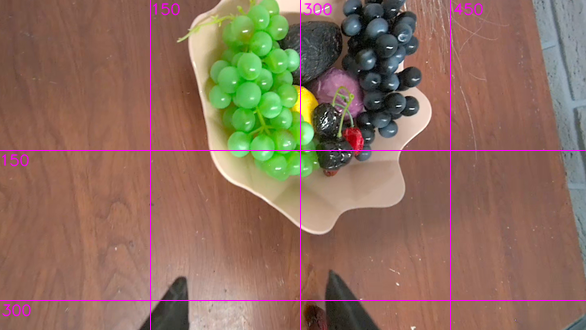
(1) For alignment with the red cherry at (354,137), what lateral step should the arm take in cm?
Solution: right 9.0
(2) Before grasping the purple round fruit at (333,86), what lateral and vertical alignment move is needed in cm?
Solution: right 7.5 / up 0.5
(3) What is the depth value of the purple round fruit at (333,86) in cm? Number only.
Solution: 26.3
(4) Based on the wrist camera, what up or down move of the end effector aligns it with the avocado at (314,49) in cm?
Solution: up 3.8
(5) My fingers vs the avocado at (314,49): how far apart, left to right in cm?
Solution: right 5.4
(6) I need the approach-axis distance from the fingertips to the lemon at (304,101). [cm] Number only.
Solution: 16.9
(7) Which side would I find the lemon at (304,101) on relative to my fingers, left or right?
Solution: right
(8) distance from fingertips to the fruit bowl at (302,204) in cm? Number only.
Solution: 15.3
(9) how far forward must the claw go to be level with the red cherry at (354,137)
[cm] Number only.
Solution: 15.7
